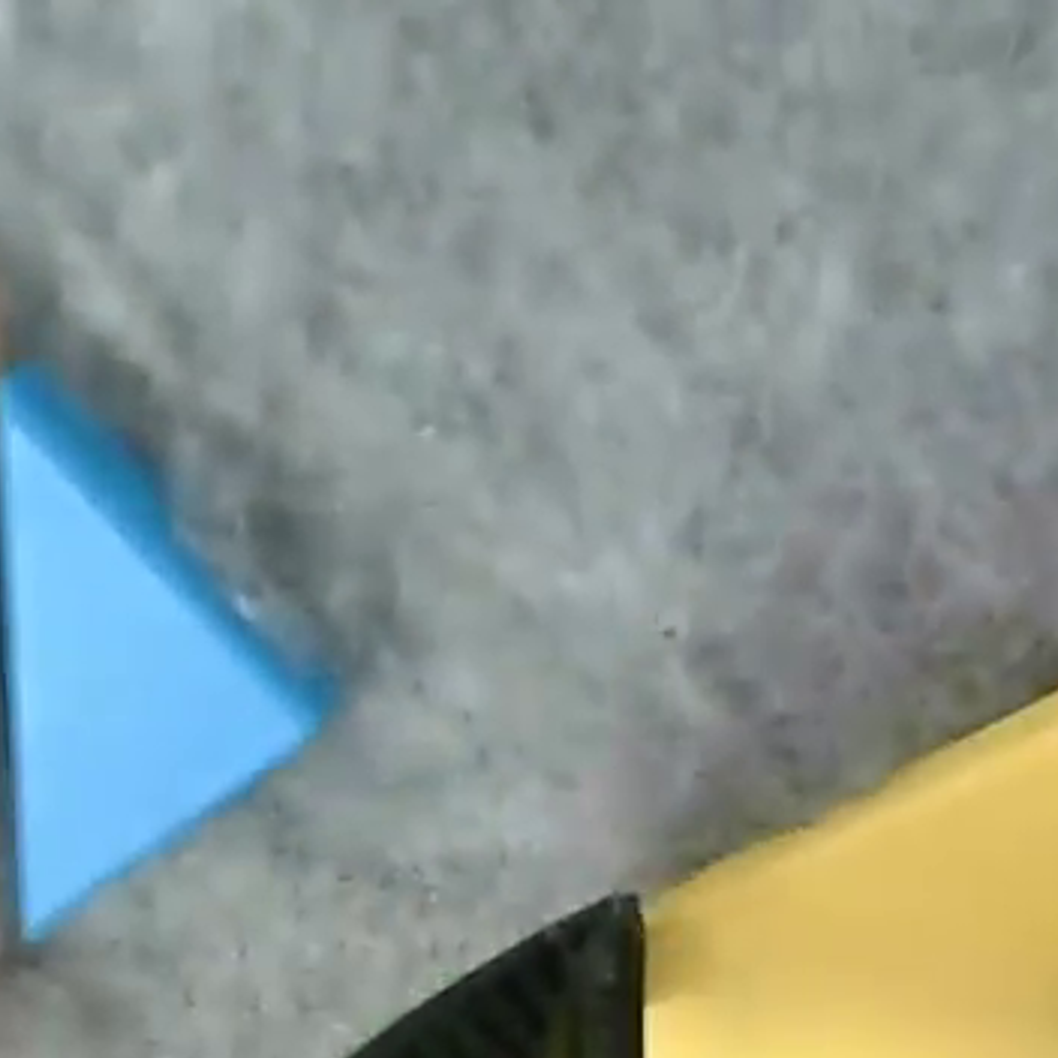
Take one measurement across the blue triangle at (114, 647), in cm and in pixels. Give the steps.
Actual size ≈ 1.9 cm
Edge pixels: (6, 653), (258, 641)
Size in the image = √((258 − 6)² + (653 − 641)²) = 252 px
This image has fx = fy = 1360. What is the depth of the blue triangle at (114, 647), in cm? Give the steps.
Depth = focal length × actual size ÷ size in the image = 1360 × 1.9 ÷ 252 = 10.3 cm
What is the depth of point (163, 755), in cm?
10.9
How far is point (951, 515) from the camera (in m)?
0.112
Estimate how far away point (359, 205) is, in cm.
10.3
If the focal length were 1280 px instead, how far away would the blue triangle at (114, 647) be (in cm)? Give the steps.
Depth = focal length × actual size ÷ size in the image = 1280 × 1.9 ÷ 252 = 9.7 cm
